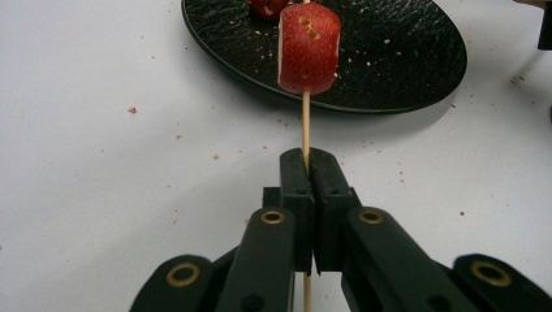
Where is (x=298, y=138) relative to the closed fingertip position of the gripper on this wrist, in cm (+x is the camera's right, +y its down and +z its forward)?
(0.3, -1.8, 5.1)

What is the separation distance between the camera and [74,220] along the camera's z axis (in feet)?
0.399

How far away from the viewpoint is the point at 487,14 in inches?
11.68

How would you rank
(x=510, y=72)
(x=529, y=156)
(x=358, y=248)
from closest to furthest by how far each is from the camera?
(x=358, y=248) < (x=529, y=156) < (x=510, y=72)

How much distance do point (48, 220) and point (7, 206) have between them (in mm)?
20

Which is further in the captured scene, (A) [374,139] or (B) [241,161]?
(A) [374,139]

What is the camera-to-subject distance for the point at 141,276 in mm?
113

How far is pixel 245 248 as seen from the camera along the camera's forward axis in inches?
2.37

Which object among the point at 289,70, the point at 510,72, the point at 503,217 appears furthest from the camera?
the point at 510,72

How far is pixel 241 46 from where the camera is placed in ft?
0.598

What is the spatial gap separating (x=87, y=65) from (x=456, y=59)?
24.6 cm

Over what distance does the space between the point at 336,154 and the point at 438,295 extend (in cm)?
11.9

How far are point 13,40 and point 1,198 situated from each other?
0.116 m

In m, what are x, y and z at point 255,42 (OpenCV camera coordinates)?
(-0.014, -0.078, 0.192)

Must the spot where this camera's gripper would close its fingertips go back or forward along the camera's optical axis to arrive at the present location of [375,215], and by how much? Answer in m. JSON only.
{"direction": "back", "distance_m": 0.043}

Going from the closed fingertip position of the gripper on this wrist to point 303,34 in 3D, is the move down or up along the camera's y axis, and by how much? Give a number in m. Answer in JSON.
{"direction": "up", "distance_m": 0.043}

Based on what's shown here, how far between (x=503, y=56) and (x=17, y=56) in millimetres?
371

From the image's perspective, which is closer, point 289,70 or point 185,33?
point 289,70

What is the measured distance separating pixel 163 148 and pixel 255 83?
0.196 ft

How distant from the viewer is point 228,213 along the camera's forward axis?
0.133 meters

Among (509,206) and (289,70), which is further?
(509,206)

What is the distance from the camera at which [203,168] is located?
14.5 cm

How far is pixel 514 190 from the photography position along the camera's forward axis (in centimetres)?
16.5

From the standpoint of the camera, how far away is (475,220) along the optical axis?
0.150 metres

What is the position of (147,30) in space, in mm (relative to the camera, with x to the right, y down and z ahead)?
(-92, -90, 202)

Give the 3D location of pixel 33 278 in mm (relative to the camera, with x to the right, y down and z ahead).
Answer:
(-93, 47, 108)

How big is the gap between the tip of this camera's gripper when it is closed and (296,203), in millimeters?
38
